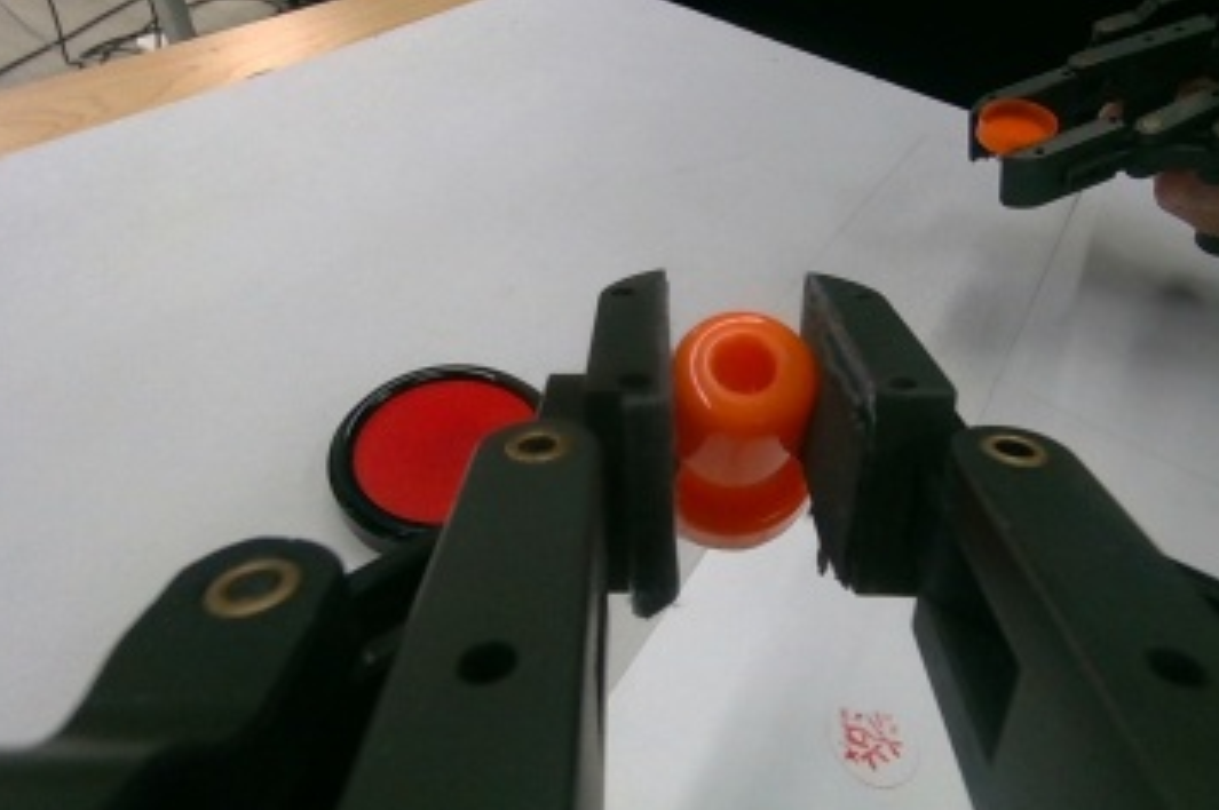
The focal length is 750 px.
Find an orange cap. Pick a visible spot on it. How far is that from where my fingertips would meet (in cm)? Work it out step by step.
Where the fingertips would meet: pixel (716, 376), depth ≈ 10.8 cm
Orange cap: pixel (1014, 121), depth ≈ 27.3 cm
Forward = object depth − fingertip depth = 27.3 − 10.8 = 16.5 cm
Right of the fingertips ≈ 11.7 cm
Down from the fingertips ≈ -10.1 cm
Straight-line distance = √(forward² + right² + down²) = √(16.5² + 11.7² + (-10.1)²) = 22.6 cm
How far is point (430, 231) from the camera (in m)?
0.310
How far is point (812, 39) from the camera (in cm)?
57.8
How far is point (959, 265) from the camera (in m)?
0.348
